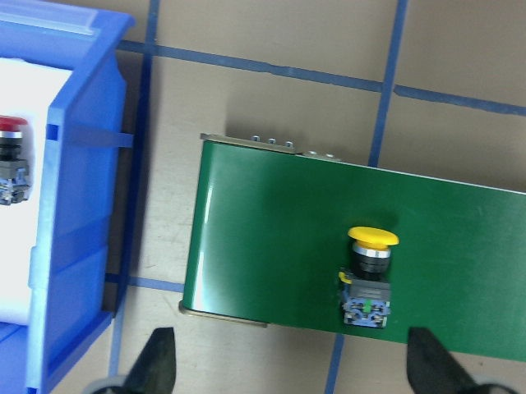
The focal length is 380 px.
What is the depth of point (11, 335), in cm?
36.5
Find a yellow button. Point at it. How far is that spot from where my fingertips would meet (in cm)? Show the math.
Where the fingertips would meet: pixel (294, 335), depth: about 16.0 cm
Yellow button: pixel (370, 237), depth: about 31.1 cm
Forward = object depth - fingertip depth = 31.1 - 16.0 = 15.1 cm
Right of the fingertips: about 7.3 cm
Down from the fingertips: about -2.6 cm
Distance = sqrt(forward^2 + right^2 + down^2) = sqrt(15.1^2 + 7.3^2 + (-2.6)^2) = 17.0 cm
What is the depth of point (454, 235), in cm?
33.0
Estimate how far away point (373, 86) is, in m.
0.38
